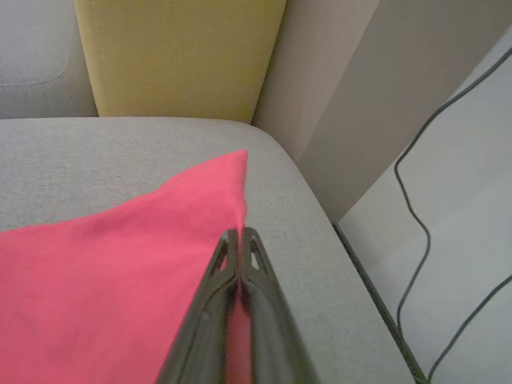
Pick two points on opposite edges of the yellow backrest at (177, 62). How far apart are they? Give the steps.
True size ≈ 31.0 cm
Edge pixels: (86, 62), (270, 62)
Apparent size = 270 - 86 = 184 px
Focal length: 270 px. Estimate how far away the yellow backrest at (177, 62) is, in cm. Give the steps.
Distance = focal length * true size / apparent size = 270 * 31.0 / 184 = 45.5 cm
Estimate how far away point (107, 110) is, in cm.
47.4
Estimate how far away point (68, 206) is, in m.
0.276
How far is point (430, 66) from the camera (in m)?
0.399
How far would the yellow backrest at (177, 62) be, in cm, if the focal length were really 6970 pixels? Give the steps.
Distance = focal length * true size / apparent size = 6970 * 31.0 / 184 = 1174.3 cm
